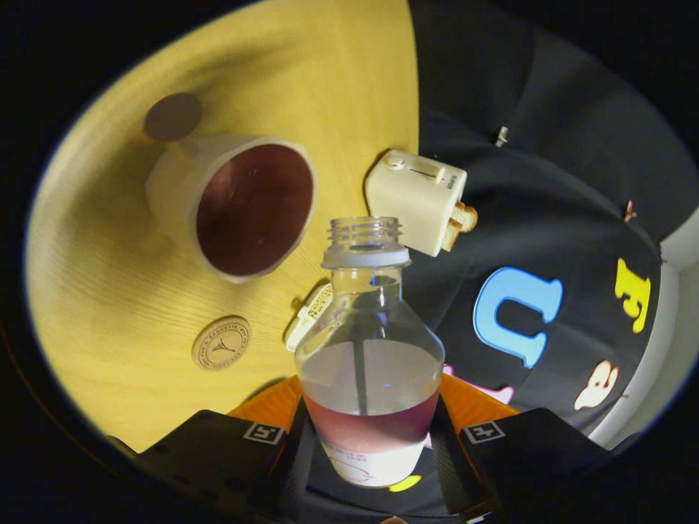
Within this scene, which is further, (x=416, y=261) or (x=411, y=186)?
(x=416, y=261)

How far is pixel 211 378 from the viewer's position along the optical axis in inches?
8.91

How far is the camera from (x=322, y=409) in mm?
78

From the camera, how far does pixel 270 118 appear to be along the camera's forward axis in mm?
170

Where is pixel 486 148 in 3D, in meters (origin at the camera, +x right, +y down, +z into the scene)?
(0.556, -0.563, 0.780)

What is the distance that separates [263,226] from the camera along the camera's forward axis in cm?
14.8

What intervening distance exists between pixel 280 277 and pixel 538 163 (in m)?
1.104

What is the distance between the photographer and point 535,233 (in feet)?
2.102

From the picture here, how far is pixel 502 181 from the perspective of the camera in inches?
29.72

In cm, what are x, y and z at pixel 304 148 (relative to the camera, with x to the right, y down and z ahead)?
(-5.2, -14.3, 23.1)

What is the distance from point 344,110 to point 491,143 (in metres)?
0.872

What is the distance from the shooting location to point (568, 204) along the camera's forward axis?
0.648 meters

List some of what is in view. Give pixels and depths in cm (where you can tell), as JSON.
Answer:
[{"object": "yellow wood-grain desk", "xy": [108, 276]}, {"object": "white cup", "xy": [234, 207]}, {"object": "round embossed coaster", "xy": [221, 343], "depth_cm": 22.9}]

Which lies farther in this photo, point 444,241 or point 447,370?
point 447,370

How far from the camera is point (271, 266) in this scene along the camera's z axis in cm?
13.0

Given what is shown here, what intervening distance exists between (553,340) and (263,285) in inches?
31.26

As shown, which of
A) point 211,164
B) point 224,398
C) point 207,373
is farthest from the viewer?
point 224,398

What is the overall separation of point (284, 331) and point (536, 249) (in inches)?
31.28
